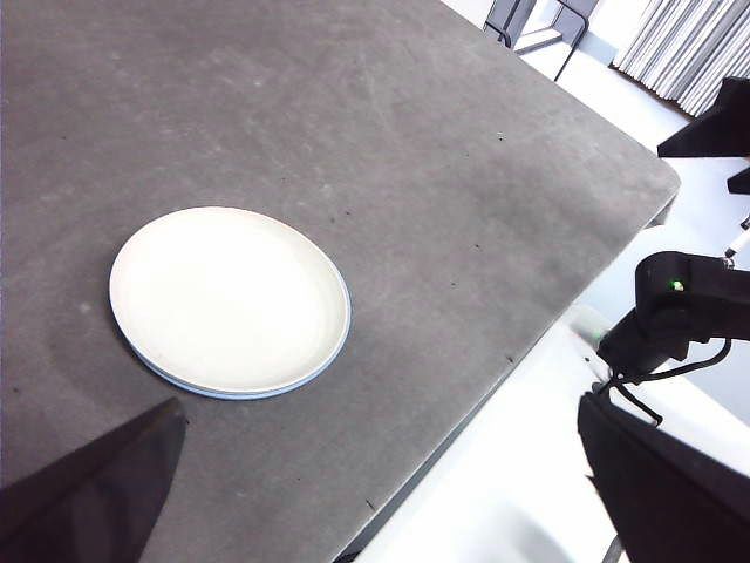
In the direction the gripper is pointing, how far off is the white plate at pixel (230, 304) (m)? About 0.345 m.
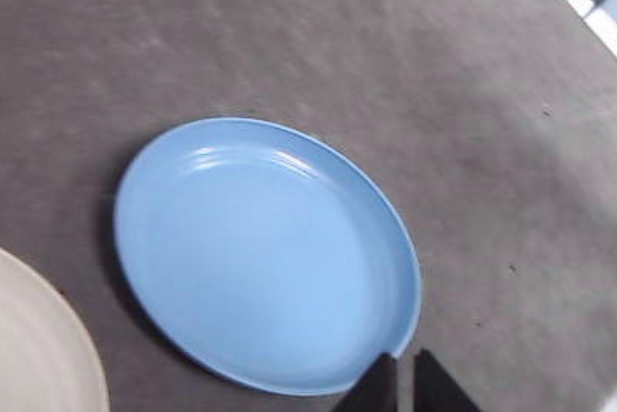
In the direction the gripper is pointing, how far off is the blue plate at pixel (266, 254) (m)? About 0.298 m.
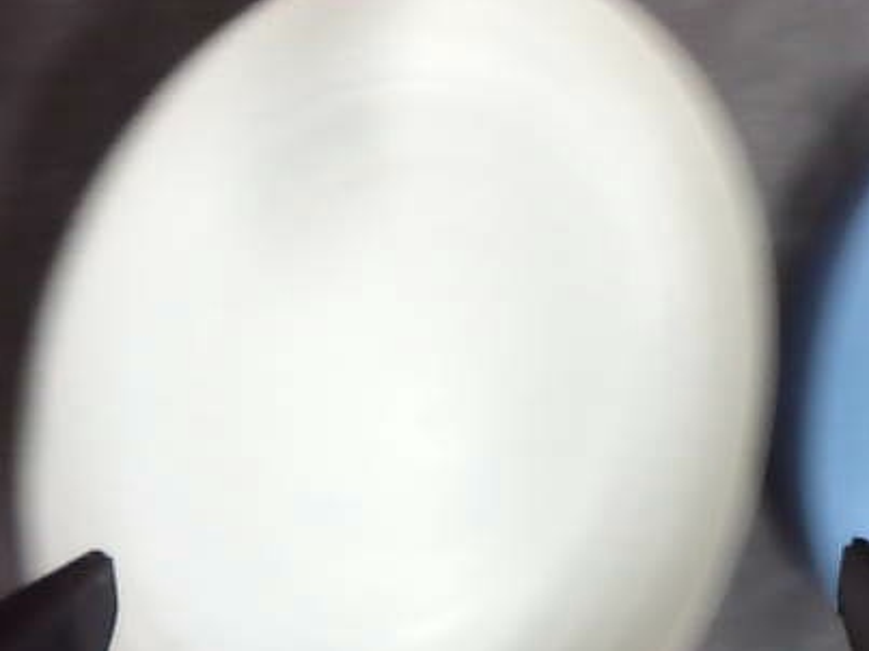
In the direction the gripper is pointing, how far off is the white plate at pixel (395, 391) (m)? About 0.109 m.
